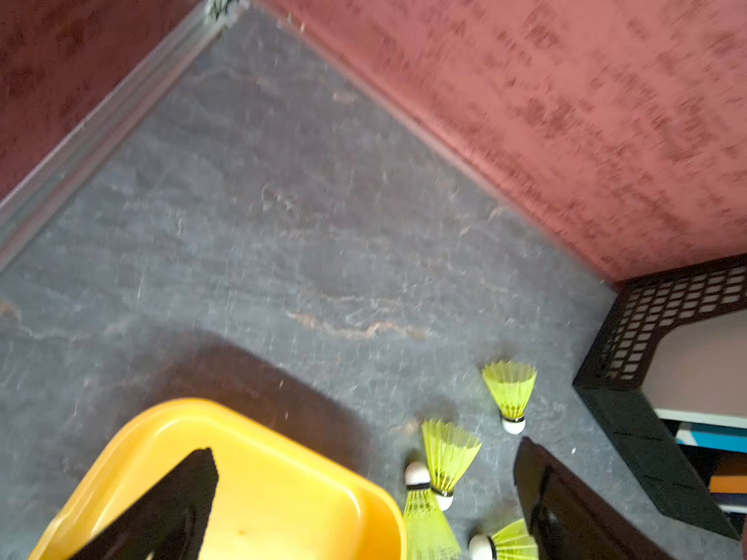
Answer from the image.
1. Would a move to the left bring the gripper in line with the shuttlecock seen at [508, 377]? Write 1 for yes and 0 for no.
0
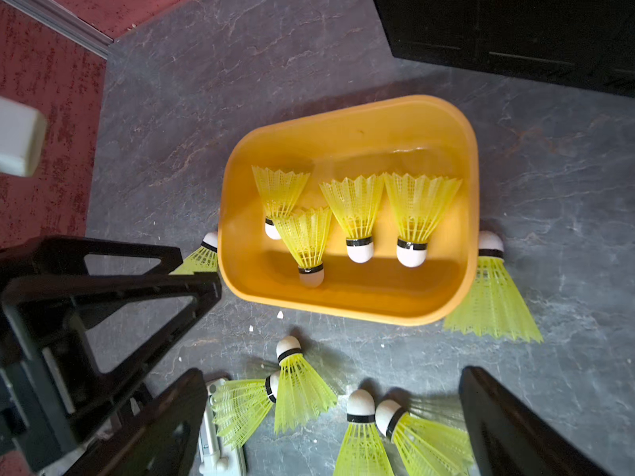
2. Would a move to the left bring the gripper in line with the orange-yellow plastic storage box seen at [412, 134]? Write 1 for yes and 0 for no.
0
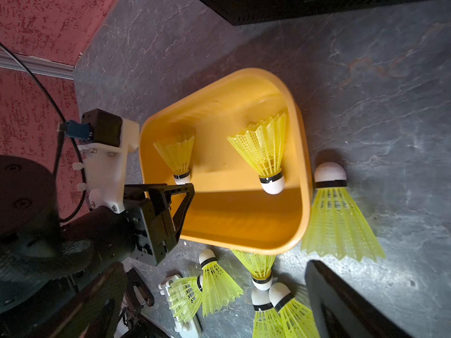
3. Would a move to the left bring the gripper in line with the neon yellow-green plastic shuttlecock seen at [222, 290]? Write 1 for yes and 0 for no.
0
